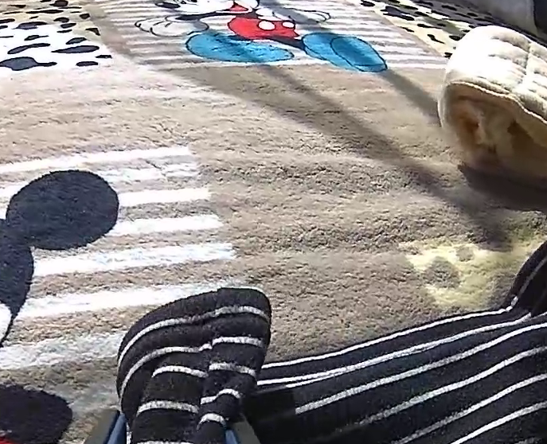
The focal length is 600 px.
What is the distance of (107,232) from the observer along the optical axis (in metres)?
0.257

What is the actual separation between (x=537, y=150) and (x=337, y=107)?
14.2 centimetres

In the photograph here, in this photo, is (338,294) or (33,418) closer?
(33,418)

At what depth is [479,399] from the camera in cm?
17.3

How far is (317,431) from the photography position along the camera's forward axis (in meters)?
0.158

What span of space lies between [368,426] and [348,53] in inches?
17.15

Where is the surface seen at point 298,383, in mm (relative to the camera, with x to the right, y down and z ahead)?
(8, 48, 174)

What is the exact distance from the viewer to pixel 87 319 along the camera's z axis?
0.212m

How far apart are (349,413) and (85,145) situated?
22.9 cm

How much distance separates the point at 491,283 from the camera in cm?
27.2

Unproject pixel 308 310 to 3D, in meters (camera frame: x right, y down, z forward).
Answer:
(0.014, 0.035, 0.238)

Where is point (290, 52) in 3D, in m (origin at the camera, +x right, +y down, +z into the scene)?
(0.018, -0.152, 0.520)

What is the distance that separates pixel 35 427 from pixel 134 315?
0.200 feet

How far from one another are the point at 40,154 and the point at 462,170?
249 millimetres

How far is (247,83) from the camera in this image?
0.437m

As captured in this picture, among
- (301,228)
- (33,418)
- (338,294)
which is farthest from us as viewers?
(301,228)

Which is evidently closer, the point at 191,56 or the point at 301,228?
the point at 301,228

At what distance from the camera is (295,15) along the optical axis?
0.638 metres

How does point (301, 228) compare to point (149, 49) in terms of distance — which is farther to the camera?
point (149, 49)

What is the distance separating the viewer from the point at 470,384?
177mm

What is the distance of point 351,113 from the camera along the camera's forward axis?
0.406 m

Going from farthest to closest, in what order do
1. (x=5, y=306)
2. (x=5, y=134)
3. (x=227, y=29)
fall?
(x=227, y=29), (x=5, y=134), (x=5, y=306)

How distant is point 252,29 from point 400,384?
46.9cm
